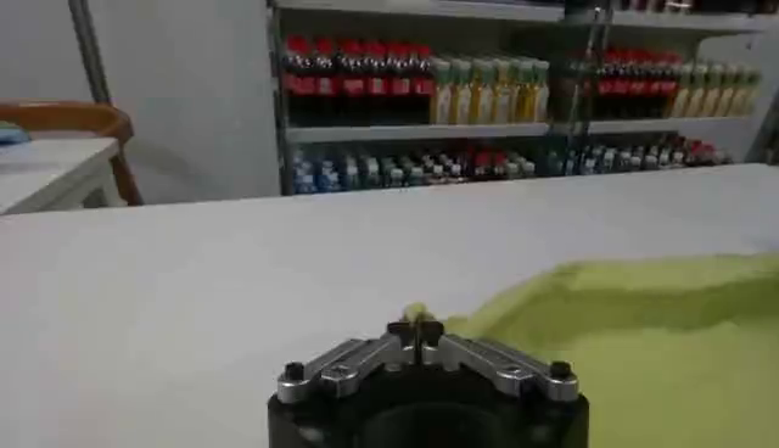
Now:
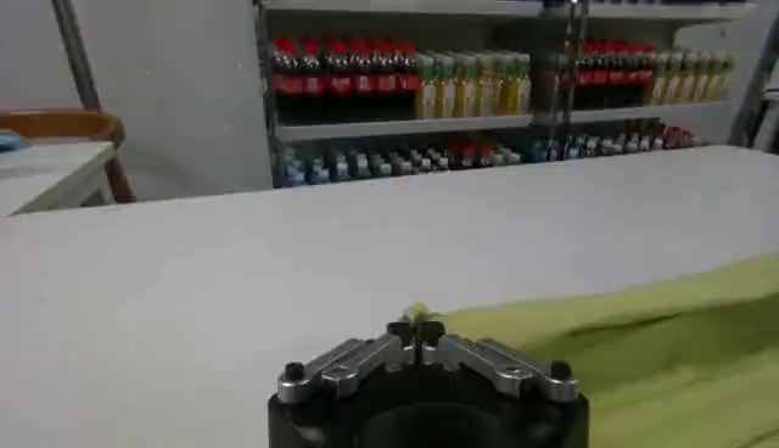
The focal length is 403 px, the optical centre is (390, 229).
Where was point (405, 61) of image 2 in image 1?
[421, 65]
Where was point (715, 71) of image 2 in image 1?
[740, 85]
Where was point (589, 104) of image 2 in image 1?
[608, 114]
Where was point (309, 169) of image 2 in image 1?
[318, 172]
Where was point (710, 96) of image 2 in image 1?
[733, 111]
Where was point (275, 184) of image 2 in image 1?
[283, 186]
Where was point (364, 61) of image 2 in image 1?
[378, 64]
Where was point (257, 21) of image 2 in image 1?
[270, 22]
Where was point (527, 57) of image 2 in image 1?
[546, 64]
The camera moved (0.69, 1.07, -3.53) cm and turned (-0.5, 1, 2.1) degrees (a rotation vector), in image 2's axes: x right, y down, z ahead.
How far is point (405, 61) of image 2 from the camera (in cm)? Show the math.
Match in image 1: (421, 65)
Lens distortion: small
With the camera's turn undone = (421, 65) rotated by (0.5, -1, -2.1) degrees = (408, 60)
Disparity in x = 408 - 405 = 3 px, too small to triangulate
Estimated depth ≈ 126.1 cm
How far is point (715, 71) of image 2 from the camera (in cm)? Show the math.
Match in image 1: (740, 85)
Lens distortion: small
With the camera's turn undone = (740, 85) rotated by (0.5, -1, -2.1) degrees = (723, 71)
Disparity in x = 723 - 715 = 8 px, too small to triangulate
Estimated depth ≈ 168.0 cm
